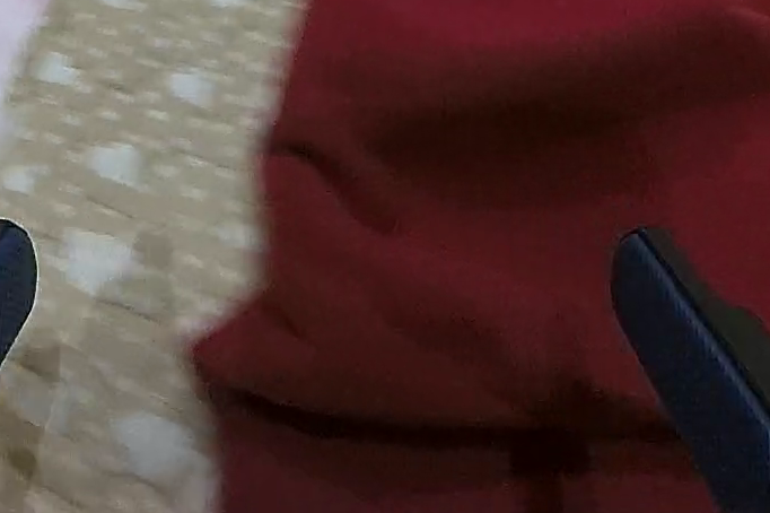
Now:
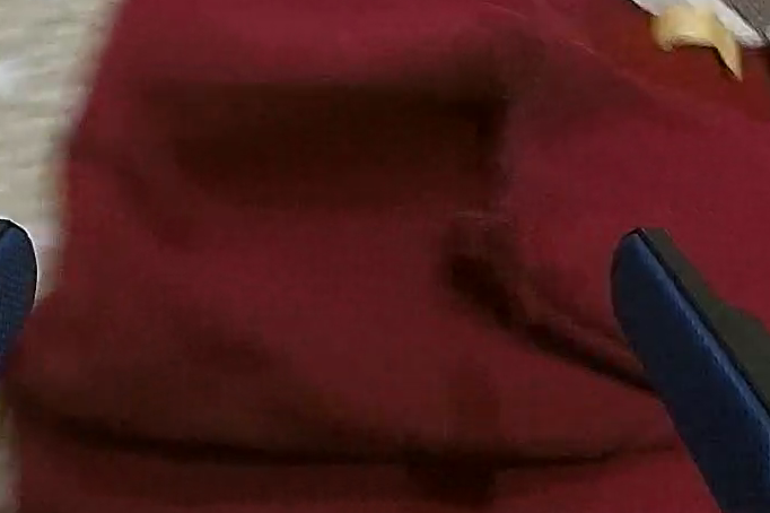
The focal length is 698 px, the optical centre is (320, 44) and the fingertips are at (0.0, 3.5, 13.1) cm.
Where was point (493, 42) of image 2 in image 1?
[668, 18]
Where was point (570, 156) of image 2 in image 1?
[750, 123]
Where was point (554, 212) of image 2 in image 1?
[738, 177]
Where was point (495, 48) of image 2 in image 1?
[669, 23]
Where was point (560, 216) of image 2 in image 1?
[745, 181]
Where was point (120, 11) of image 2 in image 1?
[305, 14]
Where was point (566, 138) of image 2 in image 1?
[745, 105]
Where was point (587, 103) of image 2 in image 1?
[763, 70]
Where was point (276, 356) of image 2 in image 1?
[480, 335]
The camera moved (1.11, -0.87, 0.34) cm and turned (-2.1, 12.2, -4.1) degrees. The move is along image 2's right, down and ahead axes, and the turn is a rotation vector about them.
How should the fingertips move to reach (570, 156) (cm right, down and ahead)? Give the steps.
Match in image 1: (750, 123)
Lens distortion: too large to triangulate
Depth ≈ 19.7 cm
Right of the camera ≈ 7.5 cm
Down from the camera ≈ 3.3 cm
Offset = (right, down, depth) - fingertips = (7.5, 3.3, 19.7) - (0.0, 3.5, 13.1) = (7.5, -0.2, 6.6) cm
Between the fingers? no
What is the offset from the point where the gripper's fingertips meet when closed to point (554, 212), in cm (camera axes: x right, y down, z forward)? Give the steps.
Match in image 1: (738, 177)
Lens distortion: too large to triangulate
Depth ≈ 18.5 cm
Right of the camera ≈ 6.6 cm
Down from the camera ≈ 4.7 cm
Offset = (right, down, depth) - fingertips = (6.6, 4.7, 18.5) - (0.0, 3.5, 13.1) = (6.6, 1.2, 5.4) cm
Between the fingers? no
